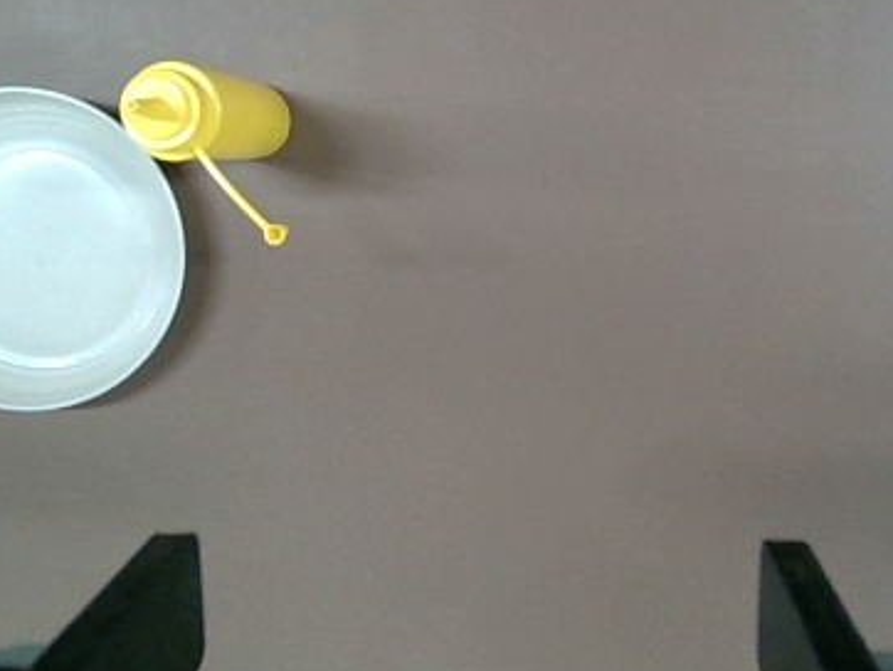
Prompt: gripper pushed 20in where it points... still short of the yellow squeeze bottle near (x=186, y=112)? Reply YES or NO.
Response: NO

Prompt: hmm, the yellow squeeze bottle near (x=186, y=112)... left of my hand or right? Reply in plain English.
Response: With respect to the fingers, the yellow squeeze bottle near (x=186, y=112) is located on the left.

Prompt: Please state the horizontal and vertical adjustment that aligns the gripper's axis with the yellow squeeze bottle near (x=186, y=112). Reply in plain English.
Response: The alignment correction needed for the yellow squeeze bottle near (x=186, y=112) in the tool frame is 6.2in left and 2.9in up.

